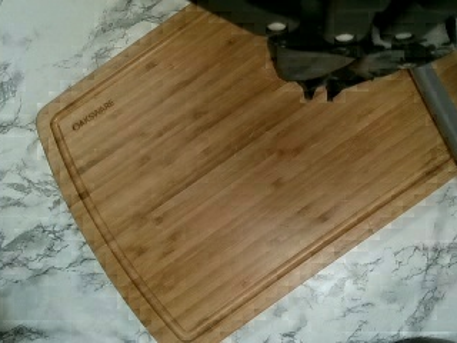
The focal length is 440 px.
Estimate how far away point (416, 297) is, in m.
0.408
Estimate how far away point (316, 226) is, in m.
0.411
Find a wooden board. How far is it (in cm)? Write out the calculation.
Position in the image: (249, 186)
Edge pixels: (155, 28), (322, 266)
Span in pixels = √((322 − 155)² + (266 − 28)²) = 291 px
Real span ≈ 29.2 cm
Distance = focal length × real span ÷ span in pixels = 440 × 29.2 ÷ 291 = 44.2 cm
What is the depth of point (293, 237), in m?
0.412
